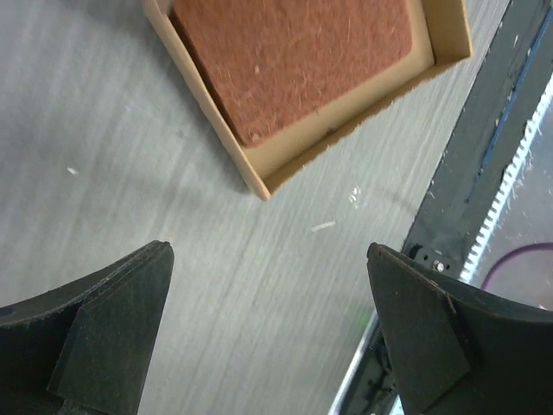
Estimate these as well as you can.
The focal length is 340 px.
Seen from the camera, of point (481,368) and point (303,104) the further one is point (303,104).
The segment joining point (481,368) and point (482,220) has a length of 14.4 in.
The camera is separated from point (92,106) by 7.7 in.
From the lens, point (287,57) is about 8.2 in away.
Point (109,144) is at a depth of 8.0 in.
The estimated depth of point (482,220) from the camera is 15.0 in.
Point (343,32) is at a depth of 8.7 in.
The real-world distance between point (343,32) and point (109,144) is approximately 6.5 in.
